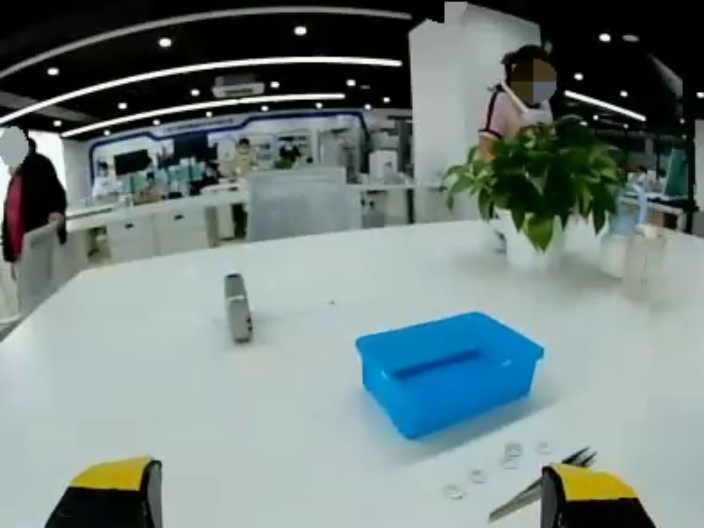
Q: Check whether the distance from the camera to the container seen at [450, 372] is below 300mm. Yes or no?
A: no
Q: Estimate the distance from the camera to point [271, 383]. [mm] Number only.
A: 410
Q: Would the washers seen at [509, 463] be farther from the viewpoint than point [603, 296]? Yes or no?
A: no
Q: farther from camera: the tweezers seen at [518, 502] or point [77, 336]?
A: point [77, 336]
Q: How far from the container seen at [450, 372] is the tweezers seen at [518, 502] in mm? Number only.
A: 192
Q: Which one is more distant from the lens: point [152, 143] or point [166, 429]?
A: point [152, 143]
Q: I want to know how far point [603, 296] is from the washers seen at [509, 463]. [mm] Number only.
A: 484
